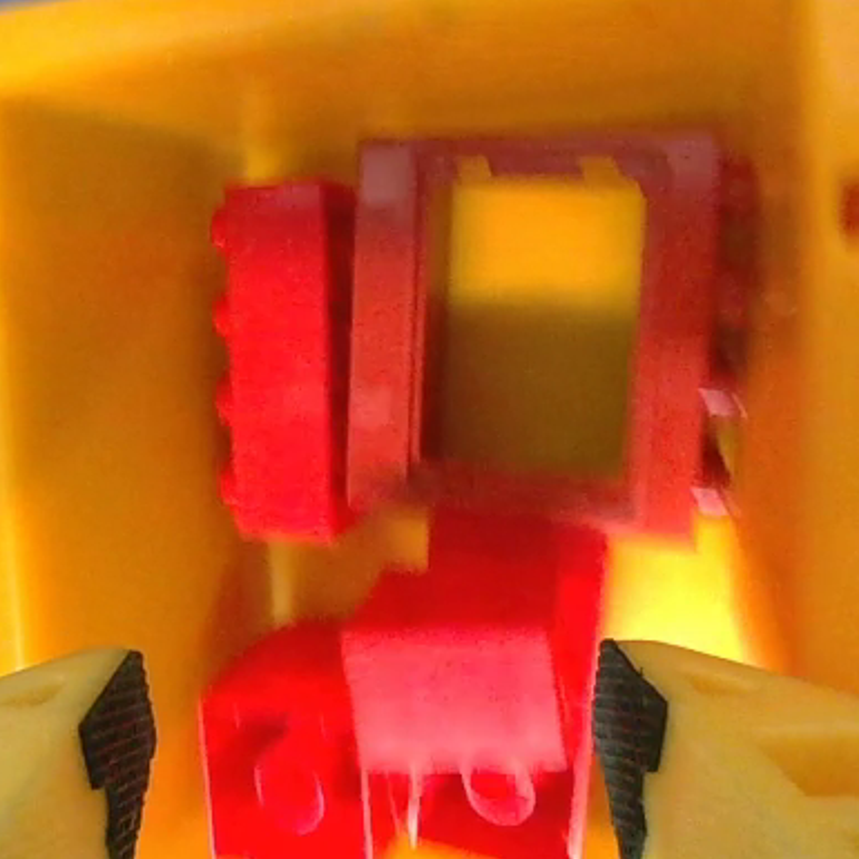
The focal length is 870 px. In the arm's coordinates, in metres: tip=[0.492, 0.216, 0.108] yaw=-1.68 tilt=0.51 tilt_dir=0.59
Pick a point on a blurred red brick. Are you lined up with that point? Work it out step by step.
Blurred red brick: pixel (467, 701)
Going straight down, the gripper lands at: (468, 566)
Gap right in the picture ≈ 0.003 m
Gap up in the picture ≈ -0.016 m
Picture right, in the arm's axes = (cos(yaw), sin(yaw)) = (cos(-1.68), sin(-1.68)) = (-0.109, -0.994)
Picture up, in the arm's axes = (-sin(yaw), cos(yaw)) = (0.994, -0.109)
Move = gap right * picture right + gap up * picture up = 0.003 * (-0.109, -0.994) + (-0.016) * (0.994, -0.109) = (-0.016, -0.001) m
New position = tip + move = (0.492, 0.216) + (-0.016, -0.001) = (0.476, 0.215) m
Distance to move = sqrt((-0.016)^2 + (-0.001)^2) = 0.016 m
Lined up (within 0.02 m)? 0.016 < 0.02, so yes
